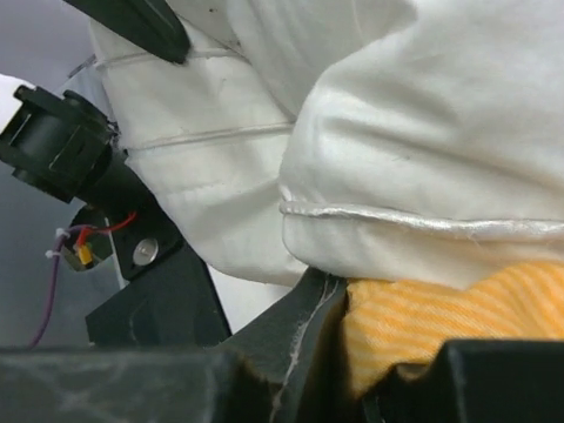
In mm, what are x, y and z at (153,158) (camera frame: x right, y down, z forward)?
(-49, -21, 206)

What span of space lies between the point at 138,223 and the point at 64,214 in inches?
5.14

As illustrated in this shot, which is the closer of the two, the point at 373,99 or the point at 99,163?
the point at 373,99

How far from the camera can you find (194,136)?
0.660 feet

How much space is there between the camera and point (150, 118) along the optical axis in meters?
0.202

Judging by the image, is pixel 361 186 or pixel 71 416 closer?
pixel 71 416

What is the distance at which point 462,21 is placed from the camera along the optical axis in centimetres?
9.9

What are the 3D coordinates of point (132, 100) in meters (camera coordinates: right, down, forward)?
(-0.055, -0.042, 0.201)

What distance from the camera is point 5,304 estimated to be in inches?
24.10

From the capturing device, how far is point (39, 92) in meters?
0.460

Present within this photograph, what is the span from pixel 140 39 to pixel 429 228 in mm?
116

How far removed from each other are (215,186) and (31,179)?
330 millimetres

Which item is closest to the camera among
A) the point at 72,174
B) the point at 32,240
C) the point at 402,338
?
the point at 402,338

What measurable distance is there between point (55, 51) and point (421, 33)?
2.453 ft

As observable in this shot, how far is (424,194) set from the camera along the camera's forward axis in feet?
0.332

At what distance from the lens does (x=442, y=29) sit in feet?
0.328

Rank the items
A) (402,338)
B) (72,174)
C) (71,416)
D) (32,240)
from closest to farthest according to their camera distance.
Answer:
(71,416), (402,338), (72,174), (32,240)

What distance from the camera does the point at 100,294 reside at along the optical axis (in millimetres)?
544

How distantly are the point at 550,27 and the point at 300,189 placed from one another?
0.207 feet

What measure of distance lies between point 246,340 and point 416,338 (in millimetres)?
28

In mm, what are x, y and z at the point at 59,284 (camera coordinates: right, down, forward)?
(-233, 78, 582)

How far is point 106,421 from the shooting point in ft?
0.107

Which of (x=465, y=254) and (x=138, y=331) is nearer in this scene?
(x=465, y=254)
